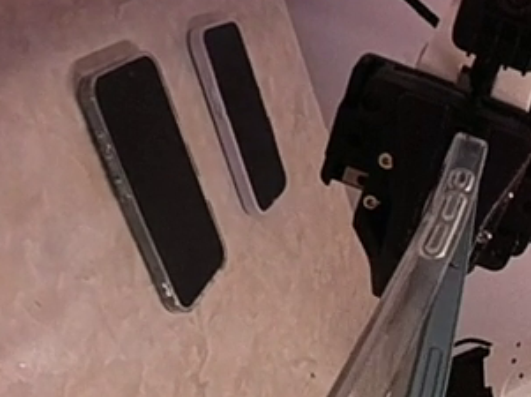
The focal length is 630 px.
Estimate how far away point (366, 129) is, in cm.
25.3
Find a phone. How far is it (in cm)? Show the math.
Position in the image: (122, 90)
Opposite edges: (106, 53), (201, 297)
Size in the image = √((201 - 106)² + (297 - 53)²) = 262 px
Physical size ≈ 15.8 cm
Depth = focal length · physical size / size in the image = 630 · 15.8 / 262 = 38.0 cm
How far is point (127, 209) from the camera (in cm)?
33.7
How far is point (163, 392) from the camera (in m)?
0.331
